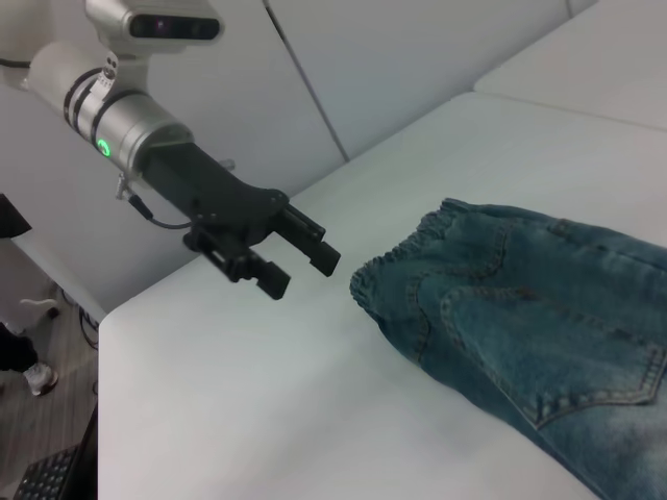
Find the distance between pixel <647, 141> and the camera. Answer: 56.8 centimetres
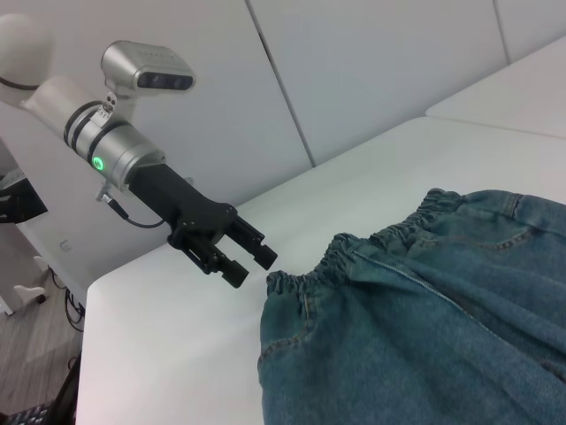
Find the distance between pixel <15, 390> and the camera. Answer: 200.1 centimetres
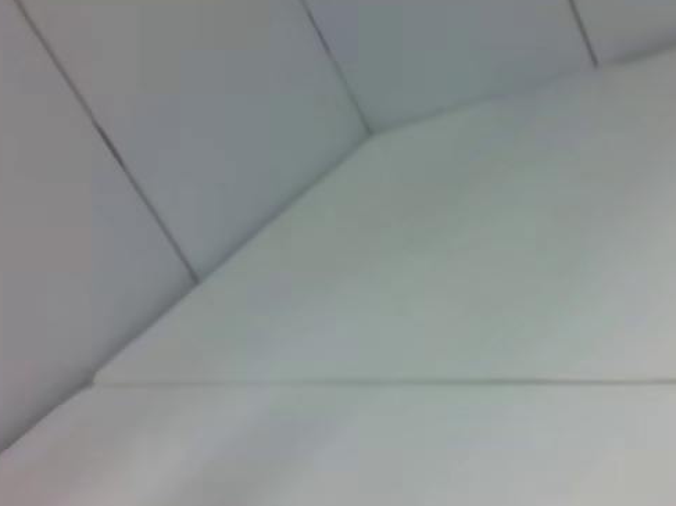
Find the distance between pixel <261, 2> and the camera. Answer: 110.6 centimetres
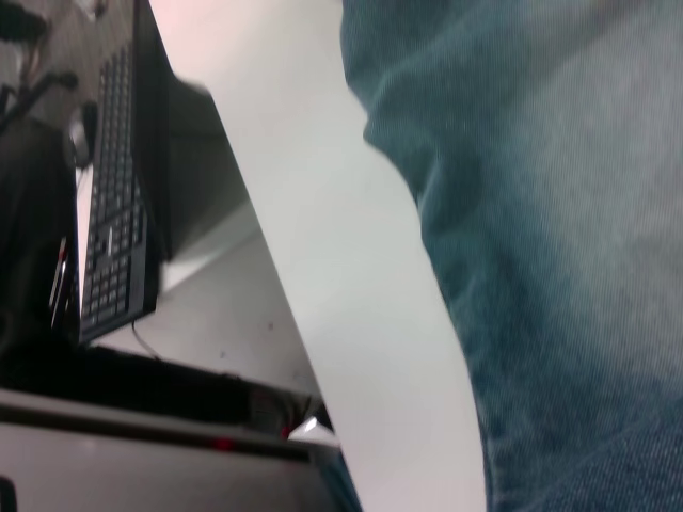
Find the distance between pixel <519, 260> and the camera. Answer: 25.9 centimetres
